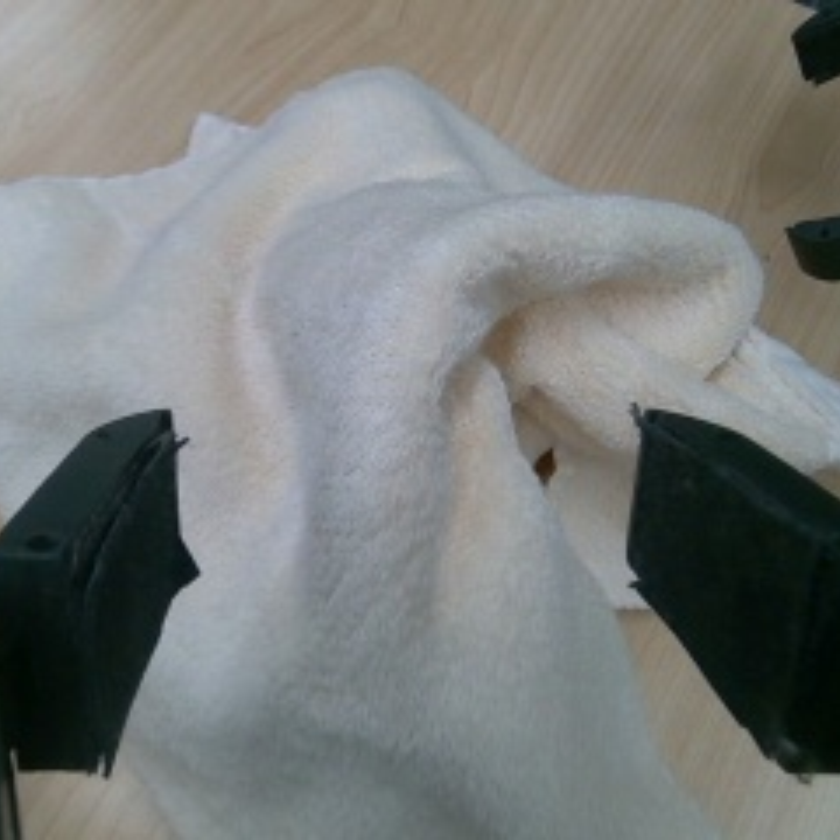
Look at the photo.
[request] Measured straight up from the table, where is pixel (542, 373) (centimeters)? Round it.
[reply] 6 centimeters
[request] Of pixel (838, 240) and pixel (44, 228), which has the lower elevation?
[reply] pixel (44, 228)
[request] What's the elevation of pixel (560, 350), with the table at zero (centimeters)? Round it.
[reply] 7 centimeters
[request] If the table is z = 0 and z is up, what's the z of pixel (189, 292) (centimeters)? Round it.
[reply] 4 centimeters
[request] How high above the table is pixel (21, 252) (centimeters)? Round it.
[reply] 3 centimeters
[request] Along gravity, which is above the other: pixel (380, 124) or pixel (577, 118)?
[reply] pixel (380, 124)
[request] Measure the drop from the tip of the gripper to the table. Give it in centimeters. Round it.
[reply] 14 centimeters
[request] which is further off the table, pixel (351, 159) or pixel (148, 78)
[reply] pixel (351, 159)
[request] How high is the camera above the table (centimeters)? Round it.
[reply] 25 centimeters
